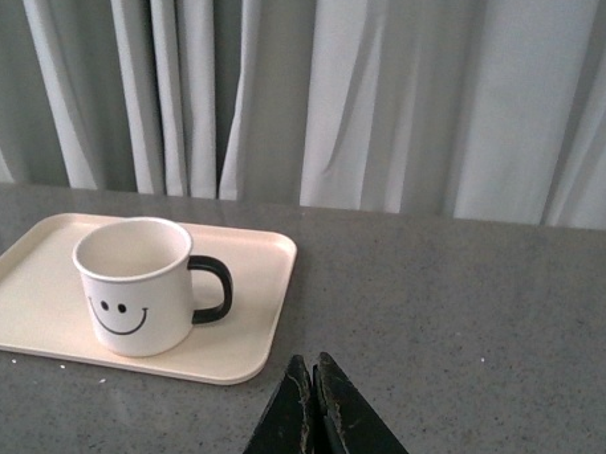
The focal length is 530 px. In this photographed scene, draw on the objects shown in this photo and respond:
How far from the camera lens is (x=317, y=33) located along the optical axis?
55.0 centimetres

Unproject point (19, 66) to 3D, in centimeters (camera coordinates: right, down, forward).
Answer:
(-36.3, -20.6, 65.9)

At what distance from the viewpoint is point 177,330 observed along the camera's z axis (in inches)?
16.93

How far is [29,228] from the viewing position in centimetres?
61.4

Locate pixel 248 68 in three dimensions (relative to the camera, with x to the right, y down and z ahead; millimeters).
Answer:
(-60, -173, 579)

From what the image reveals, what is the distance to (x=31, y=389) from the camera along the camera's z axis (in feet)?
1.297

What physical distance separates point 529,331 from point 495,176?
202 mm

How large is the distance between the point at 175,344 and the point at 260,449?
15.35 inches

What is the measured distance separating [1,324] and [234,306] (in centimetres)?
21.2

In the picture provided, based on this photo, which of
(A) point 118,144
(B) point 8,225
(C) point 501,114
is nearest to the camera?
(C) point 501,114

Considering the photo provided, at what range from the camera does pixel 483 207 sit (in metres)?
0.642

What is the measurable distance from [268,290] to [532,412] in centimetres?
25.1

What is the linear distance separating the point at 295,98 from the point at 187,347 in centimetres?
32.4

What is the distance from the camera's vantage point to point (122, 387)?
0.402 meters

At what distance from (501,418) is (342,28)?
38.0 centimetres

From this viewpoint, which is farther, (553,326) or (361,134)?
(361,134)

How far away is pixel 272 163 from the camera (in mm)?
673

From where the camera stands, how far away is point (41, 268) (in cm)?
53.8

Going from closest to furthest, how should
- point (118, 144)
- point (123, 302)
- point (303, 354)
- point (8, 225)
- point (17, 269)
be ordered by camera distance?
point (123, 302), point (303, 354), point (17, 269), point (8, 225), point (118, 144)

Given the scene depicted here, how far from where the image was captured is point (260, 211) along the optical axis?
667 millimetres

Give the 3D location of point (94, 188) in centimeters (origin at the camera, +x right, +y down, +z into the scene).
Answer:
(-28.6, -5.3, 71.0)

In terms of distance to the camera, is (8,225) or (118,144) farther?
(118,144)
